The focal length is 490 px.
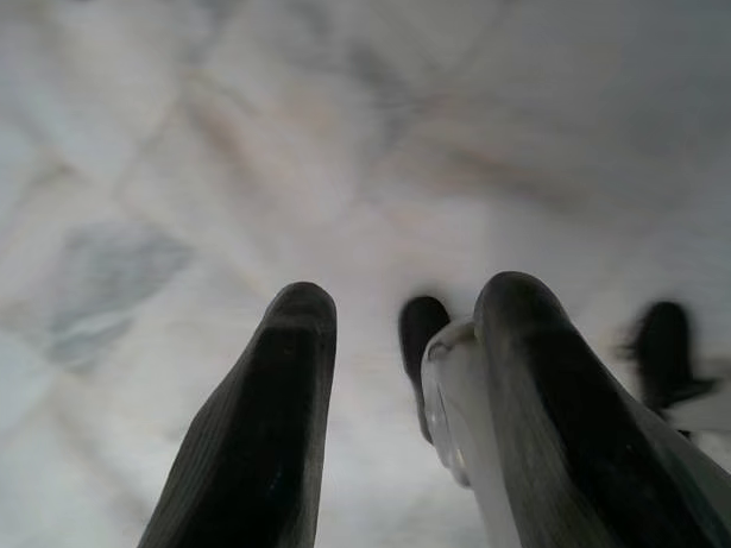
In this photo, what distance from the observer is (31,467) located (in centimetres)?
73.5

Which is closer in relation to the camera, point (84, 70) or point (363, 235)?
point (363, 235)

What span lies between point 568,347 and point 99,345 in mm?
749

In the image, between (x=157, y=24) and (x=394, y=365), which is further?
(x=157, y=24)

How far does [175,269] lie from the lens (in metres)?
0.68

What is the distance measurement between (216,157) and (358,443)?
1.430 feet

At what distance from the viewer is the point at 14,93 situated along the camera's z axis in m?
0.81

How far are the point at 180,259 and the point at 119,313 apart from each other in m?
0.12

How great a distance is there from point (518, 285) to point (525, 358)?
0.078ft

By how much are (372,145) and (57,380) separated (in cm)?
55.9

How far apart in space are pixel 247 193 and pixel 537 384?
639 mm

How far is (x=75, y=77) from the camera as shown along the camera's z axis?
79.2 centimetres

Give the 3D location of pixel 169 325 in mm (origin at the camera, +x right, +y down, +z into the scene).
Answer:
(-272, 71, 682)

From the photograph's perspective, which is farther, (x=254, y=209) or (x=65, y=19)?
(x=65, y=19)

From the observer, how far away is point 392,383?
653mm

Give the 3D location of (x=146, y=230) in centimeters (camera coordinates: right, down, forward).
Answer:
(-30.6, -6.1, 68.9)

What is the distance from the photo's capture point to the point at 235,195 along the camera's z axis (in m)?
0.67

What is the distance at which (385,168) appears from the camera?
0.66m

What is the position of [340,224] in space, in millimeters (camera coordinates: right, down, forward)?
(-34, -67, 659)

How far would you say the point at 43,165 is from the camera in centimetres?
77.1

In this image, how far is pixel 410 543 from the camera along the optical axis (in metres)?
0.66
